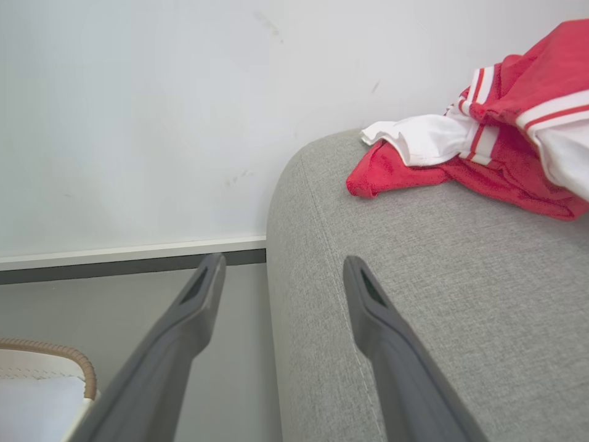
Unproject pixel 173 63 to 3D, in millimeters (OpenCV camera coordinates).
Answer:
(-165, -214, 415)

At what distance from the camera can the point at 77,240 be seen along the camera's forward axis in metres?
0.552

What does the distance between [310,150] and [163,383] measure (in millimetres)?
304

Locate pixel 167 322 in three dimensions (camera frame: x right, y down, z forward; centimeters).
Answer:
(-3.4, 2.7, 7.6)

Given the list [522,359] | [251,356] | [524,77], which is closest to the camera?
[522,359]

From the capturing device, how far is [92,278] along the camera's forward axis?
59.8 centimetres

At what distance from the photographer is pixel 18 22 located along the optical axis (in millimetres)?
358

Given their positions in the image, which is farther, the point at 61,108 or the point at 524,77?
the point at 61,108

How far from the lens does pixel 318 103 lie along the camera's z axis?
476 mm

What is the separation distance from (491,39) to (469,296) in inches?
18.62

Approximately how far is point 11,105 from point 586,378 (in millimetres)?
641

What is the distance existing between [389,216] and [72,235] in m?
0.589

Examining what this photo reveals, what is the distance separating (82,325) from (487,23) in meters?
0.813

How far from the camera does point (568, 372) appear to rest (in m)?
0.118

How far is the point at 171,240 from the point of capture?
58.7 centimetres

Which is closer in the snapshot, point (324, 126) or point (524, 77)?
point (524, 77)

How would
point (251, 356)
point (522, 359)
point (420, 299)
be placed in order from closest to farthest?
point (522, 359) → point (420, 299) → point (251, 356)

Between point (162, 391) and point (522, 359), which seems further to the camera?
point (522, 359)

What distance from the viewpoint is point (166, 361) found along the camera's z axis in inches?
2.62

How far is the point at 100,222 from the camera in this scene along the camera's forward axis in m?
0.539

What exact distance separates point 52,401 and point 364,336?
0.462 meters

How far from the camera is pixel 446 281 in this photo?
164 millimetres

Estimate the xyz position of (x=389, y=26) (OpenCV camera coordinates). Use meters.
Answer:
(0.130, -0.266, 0.428)
